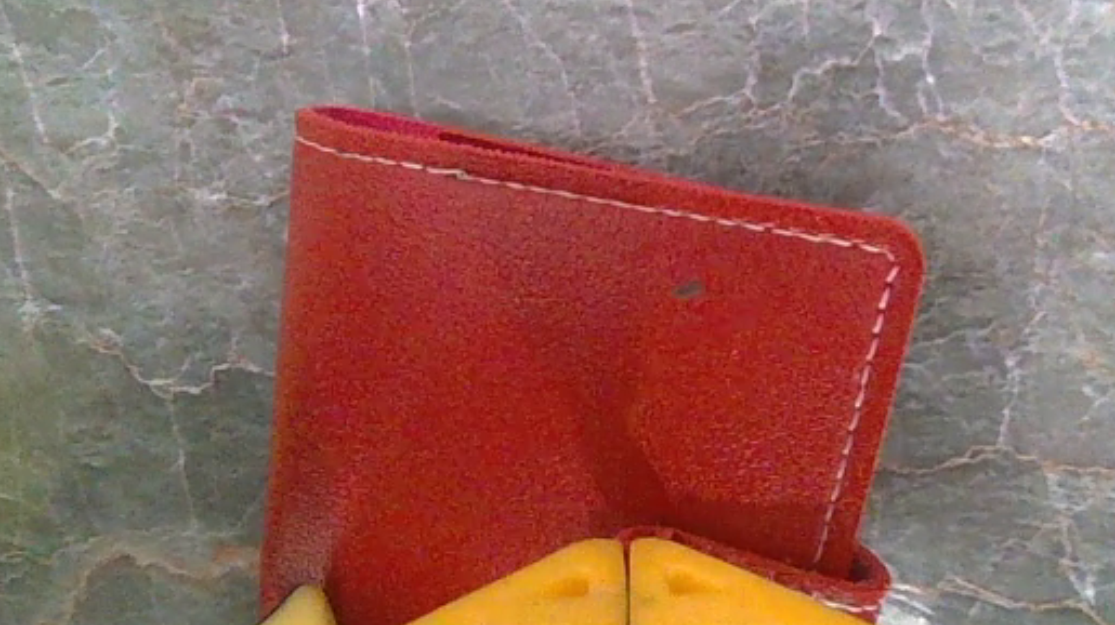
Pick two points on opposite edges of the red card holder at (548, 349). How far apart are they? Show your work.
Physical size: about 7.6 cm
Opposite edges: (277, 371), (885, 419)
Size in pixels = sqrt((885 - 277)^2 + (419 - 371)^2) = 610 px
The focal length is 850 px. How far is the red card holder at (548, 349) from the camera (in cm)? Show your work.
Depth = focal length * physical size / size in pixels = 850 * 7.6 / 610 = 10.6 cm
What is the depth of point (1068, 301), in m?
0.10
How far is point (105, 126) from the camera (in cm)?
12.4
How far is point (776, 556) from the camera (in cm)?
10.1
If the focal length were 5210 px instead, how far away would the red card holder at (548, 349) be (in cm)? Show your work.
Depth = focal length * physical size / size in pixels = 5210 * 7.6 / 610 = 64.9 cm
